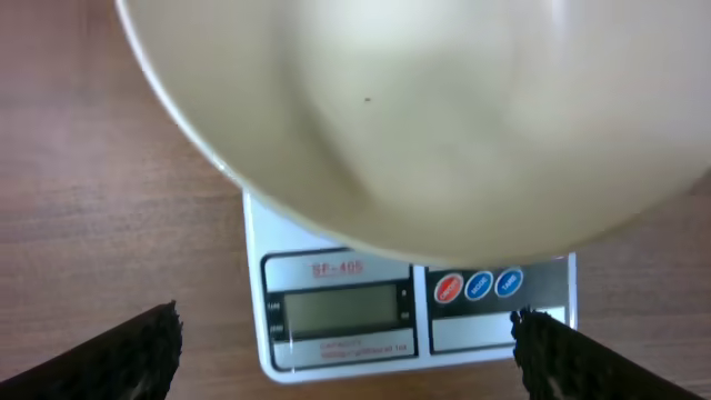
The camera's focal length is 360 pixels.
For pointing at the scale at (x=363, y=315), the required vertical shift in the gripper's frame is down.
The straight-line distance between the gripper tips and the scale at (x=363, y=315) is 7.3 cm.
